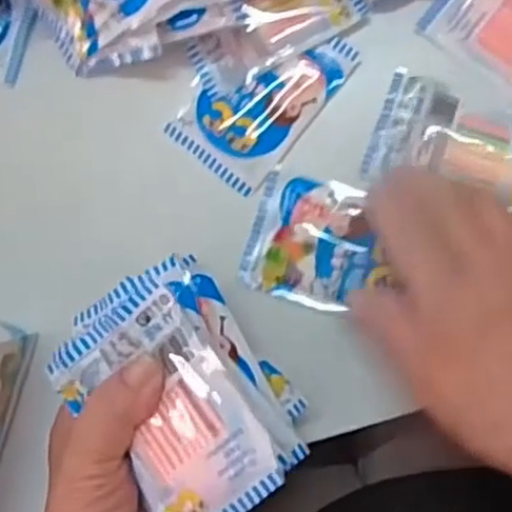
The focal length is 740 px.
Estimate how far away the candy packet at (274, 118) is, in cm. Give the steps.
Opposite edges: (340, 39), (222, 182)
True span ~ 10.6 cm
Apparent span = sqrt((340 - 222)**2 + (182 - 39)**2) = 185 px
Depth = focal length * true span / apparent span = 740 * 10.6 / 185 = 42.4 cm
